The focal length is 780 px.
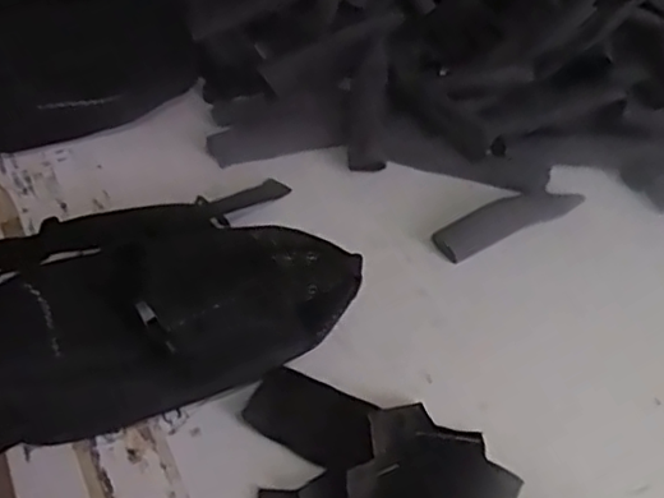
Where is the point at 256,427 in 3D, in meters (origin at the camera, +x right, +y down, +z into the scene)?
(-0.050, 0.117, 0.509)

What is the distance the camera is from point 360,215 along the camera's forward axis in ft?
2.134

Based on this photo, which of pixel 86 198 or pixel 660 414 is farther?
pixel 86 198

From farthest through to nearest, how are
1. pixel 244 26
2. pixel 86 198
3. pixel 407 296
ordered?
pixel 244 26, pixel 86 198, pixel 407 296

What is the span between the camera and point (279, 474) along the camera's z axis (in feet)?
1.599

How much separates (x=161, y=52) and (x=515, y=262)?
0.376 metres

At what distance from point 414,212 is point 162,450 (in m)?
0.284

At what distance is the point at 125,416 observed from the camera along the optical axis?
0.486 m

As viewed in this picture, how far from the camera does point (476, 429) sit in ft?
1.719

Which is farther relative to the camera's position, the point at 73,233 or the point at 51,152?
the point at 51,152

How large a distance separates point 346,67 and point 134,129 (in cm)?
22.6

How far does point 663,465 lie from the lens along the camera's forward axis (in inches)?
20.54

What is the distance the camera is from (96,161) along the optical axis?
69.0cm

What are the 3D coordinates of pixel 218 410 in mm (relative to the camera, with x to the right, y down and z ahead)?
(-75, 108, 517)

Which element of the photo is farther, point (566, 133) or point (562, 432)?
point (566, 133)

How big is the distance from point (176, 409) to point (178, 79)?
36.0 centimetres

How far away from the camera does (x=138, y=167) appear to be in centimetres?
68.5

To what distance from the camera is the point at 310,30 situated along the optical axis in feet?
2.583

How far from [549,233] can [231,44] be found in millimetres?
351

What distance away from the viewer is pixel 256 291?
1.696ft

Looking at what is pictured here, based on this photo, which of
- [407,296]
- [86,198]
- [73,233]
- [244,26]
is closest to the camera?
[73,233]

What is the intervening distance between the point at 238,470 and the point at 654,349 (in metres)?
0.322

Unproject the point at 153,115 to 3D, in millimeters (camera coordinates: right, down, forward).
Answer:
(-169, -127, 732)
